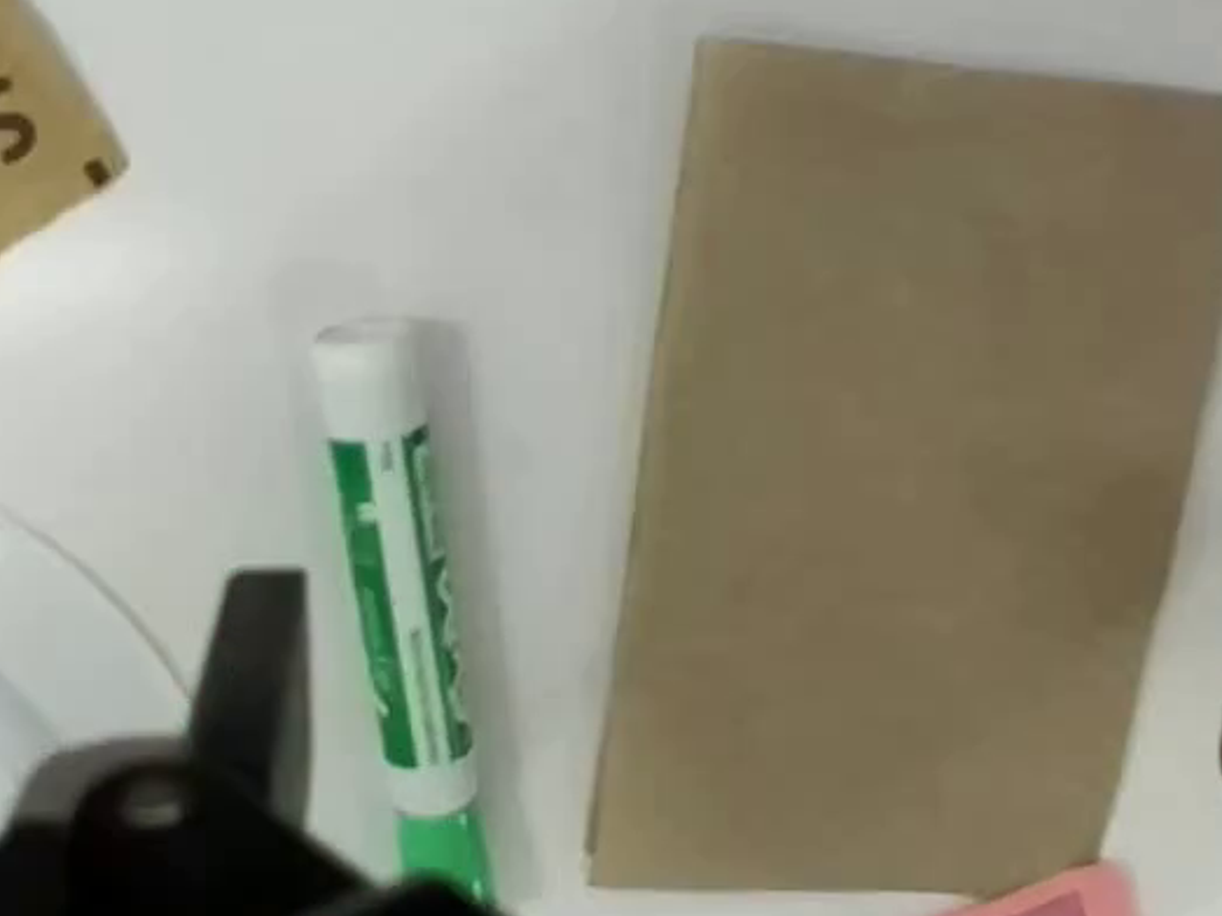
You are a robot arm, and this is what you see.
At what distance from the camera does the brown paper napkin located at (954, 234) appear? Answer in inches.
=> 12.4 inches
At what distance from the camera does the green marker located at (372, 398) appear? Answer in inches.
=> 12.0 inches
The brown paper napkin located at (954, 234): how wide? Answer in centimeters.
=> 10.6 centimeters
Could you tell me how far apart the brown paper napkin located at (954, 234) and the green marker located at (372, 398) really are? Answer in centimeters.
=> 11.1 centimeters
